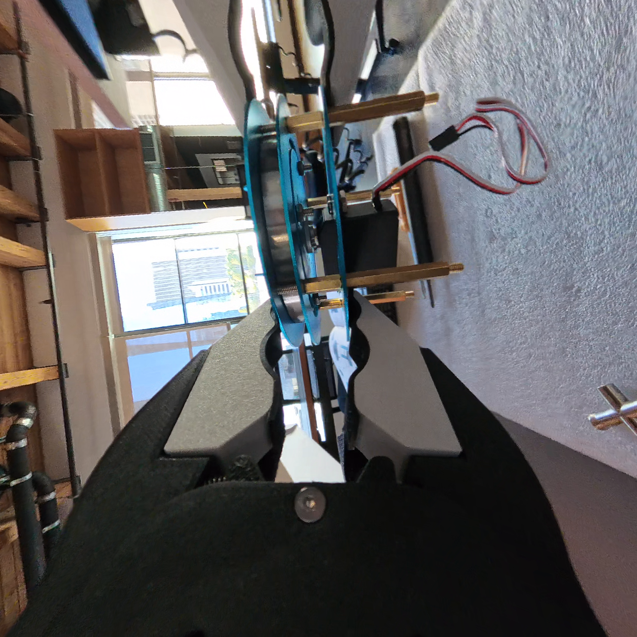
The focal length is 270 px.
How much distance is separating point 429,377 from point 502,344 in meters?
0.15

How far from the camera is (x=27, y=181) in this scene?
9.655 ft

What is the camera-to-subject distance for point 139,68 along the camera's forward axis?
341.7 centimetres

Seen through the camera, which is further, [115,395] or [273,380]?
[115,395]

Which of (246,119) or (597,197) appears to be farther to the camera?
(597,197)

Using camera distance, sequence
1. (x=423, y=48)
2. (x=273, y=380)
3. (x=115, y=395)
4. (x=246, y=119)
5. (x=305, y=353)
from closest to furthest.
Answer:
(x=273, y=380) → (x=246, y=119) → (x=423, y=48) → (x=305, y=353) → (x=115, y=395)

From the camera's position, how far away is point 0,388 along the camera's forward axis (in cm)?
221.3

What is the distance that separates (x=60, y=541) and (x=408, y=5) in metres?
0.40

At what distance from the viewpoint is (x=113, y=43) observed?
599 mm

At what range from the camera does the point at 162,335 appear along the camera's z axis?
338.5 centimetres

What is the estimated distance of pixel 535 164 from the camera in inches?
6.10

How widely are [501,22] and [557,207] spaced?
0.12 m

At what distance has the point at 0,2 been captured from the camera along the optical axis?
297.5 cm

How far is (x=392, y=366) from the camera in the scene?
0.284 ft

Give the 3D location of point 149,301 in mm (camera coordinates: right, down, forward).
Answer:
(-2143, -220, 3382)

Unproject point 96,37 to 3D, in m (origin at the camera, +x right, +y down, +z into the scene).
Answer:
(-0.402, -0.508, 0.483)

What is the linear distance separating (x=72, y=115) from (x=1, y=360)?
277.2 centimetres
